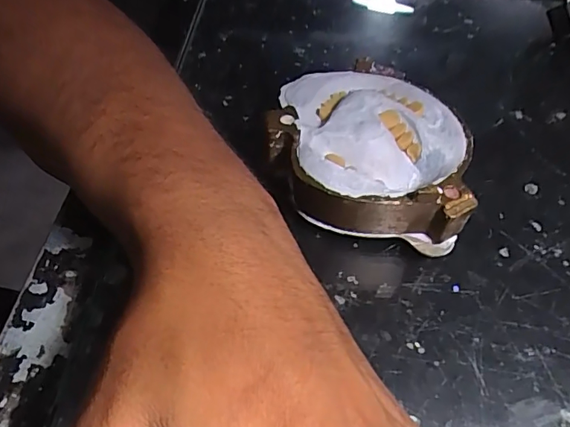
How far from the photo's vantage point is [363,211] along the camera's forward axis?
21.2 cm

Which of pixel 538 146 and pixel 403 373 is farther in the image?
pixel 538 146

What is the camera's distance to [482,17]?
1.239ft

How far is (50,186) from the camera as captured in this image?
3.874ft

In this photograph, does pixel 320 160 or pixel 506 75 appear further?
pixel 506 75

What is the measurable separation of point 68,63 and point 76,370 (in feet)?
0.454

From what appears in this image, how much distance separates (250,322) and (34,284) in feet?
0.410

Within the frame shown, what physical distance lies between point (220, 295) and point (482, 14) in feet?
1.139

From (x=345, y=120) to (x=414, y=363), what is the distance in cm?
11.2

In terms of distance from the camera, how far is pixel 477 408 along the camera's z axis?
0.609ft

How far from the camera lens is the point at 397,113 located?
0.792 ft

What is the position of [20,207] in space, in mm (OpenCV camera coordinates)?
(-686, -16, 1192)

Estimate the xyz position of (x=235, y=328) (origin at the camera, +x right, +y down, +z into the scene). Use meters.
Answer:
(-0.013, 0.030, 0.125)

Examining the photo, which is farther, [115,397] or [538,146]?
[538,146]

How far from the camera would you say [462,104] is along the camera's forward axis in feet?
0.975

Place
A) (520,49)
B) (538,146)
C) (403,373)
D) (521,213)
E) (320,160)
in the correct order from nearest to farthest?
(403,373) → (320,160) → (521,213) → (538,146) → (520,49)

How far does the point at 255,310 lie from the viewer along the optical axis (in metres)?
0.130

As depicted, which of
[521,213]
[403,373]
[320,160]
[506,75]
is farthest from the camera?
[506,75]

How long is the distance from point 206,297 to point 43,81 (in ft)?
0.484

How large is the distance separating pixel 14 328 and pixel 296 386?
132 mm

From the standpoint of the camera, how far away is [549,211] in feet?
0.837

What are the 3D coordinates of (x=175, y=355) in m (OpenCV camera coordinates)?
(-0.028, 0.036, 0.121)

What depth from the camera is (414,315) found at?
20.8 cm
